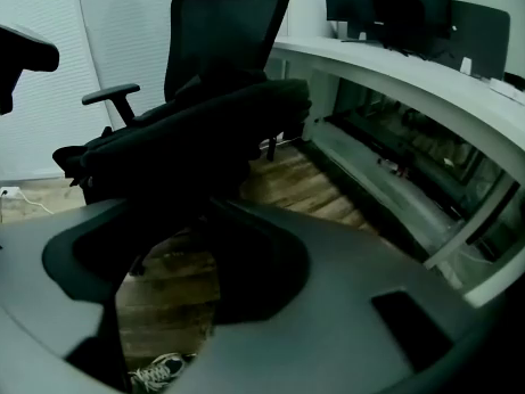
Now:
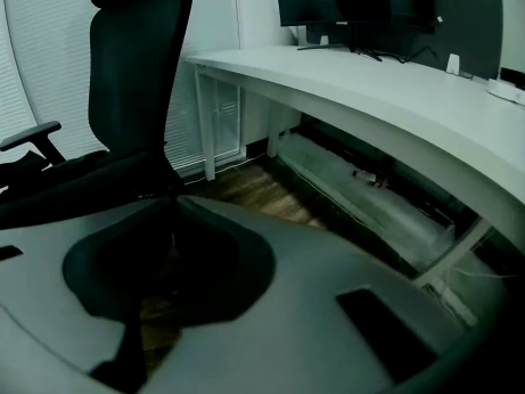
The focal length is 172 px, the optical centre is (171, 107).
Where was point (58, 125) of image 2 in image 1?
[137, 87]
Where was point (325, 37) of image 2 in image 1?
[363, 33]
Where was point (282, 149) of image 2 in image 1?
[316, 135]
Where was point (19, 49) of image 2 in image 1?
[89, 20]
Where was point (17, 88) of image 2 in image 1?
[84, 56]
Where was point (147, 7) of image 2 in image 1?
out of view
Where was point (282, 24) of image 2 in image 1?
[328, 18]
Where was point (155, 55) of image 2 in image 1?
[252, 30]
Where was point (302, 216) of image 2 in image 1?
[332, 193]
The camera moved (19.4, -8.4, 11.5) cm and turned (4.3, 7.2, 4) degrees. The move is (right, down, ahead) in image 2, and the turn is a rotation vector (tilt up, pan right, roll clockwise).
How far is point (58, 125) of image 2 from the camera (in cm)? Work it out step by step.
Same point in image 1: (137, 87)
Lens distortion: too large to triangulate
Depth: about 61.5 cm
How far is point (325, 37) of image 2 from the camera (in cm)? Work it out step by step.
Same point in image 1: (363, 33)
Lens distortion: too large to triangulate
Depth: about 62.9 cm
